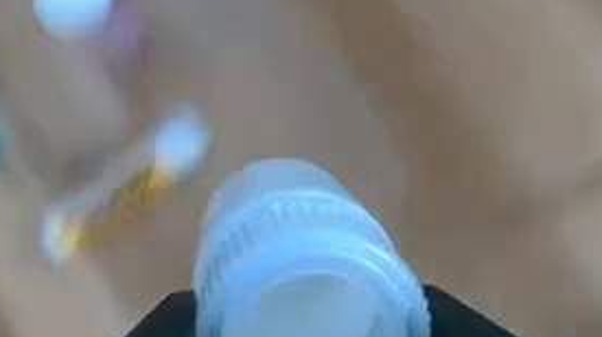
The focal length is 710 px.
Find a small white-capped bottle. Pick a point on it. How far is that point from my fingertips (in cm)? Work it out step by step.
Where the fingertips would meet: at (308, 318), depth ≈ 10.9 cm
Small white-capped bottle: at (309, 296), depth ≈ 9.0 cm
Forward = object depth - fingertip depth = 9.0 - 10.9 = -1.9 cm
Right of the fingertips ≈ -0.2 cm
Down from the fingertips ≈ -0.6 cm
Distance = √(forward² + right² + down²) = √((-1.9)² + (-0.2)² + (-0.6)²) = 2.0 cm
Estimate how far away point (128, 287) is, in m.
0.29
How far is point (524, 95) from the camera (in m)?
0.28
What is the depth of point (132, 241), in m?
0.29
